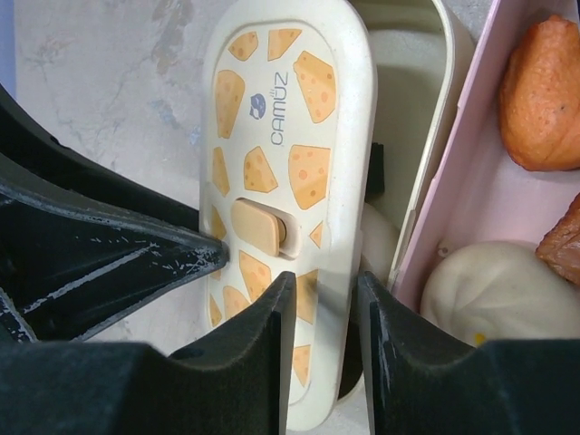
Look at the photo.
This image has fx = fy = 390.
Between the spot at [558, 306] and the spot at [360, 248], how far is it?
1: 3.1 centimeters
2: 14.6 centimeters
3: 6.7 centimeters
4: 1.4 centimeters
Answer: 3
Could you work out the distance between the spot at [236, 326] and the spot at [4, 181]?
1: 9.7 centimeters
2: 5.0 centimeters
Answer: 1
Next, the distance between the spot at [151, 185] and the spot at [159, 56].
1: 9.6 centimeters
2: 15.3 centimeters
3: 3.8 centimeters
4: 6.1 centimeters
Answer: 1
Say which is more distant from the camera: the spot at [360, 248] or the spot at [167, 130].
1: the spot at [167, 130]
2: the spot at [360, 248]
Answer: 1
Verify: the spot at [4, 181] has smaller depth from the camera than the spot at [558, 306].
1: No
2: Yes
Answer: 1
